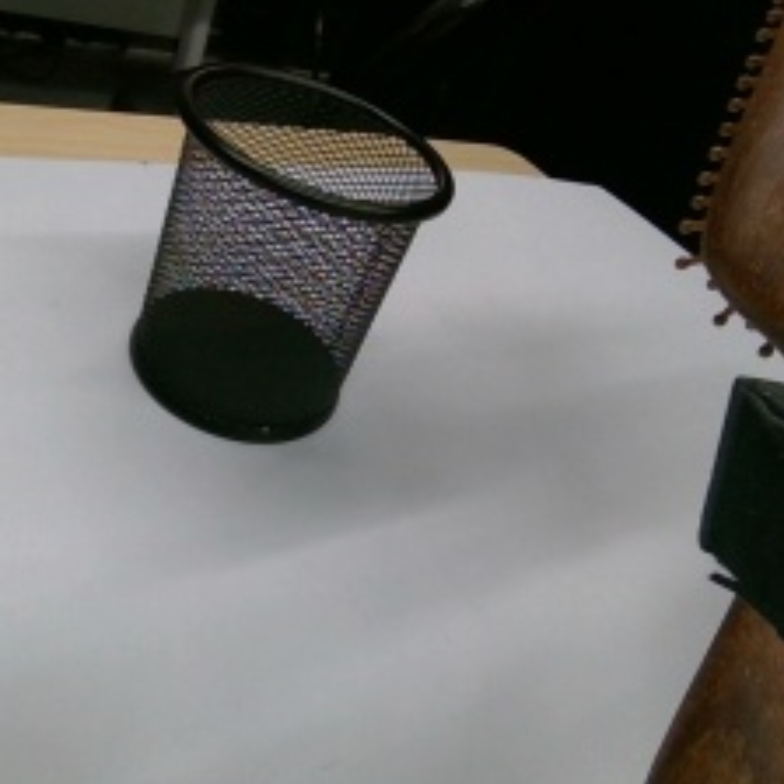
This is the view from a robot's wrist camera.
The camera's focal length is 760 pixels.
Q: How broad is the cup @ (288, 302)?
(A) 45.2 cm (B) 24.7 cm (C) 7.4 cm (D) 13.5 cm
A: C
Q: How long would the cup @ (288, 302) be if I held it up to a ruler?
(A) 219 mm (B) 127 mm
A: B
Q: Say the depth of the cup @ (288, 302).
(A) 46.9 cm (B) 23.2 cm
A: B
